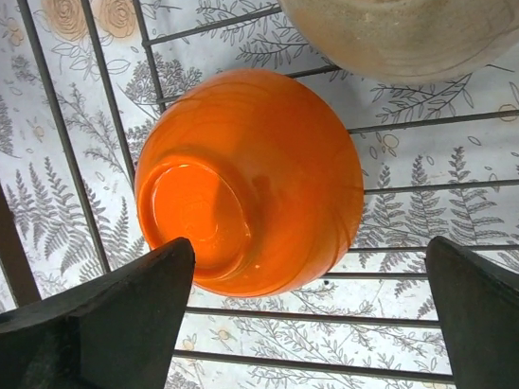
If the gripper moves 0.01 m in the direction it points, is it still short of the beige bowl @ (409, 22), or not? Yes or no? Yes.
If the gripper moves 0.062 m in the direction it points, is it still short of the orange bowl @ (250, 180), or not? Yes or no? No.
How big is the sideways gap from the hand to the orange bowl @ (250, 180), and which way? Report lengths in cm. Left: 2 cm.
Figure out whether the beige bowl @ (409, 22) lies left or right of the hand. Right.
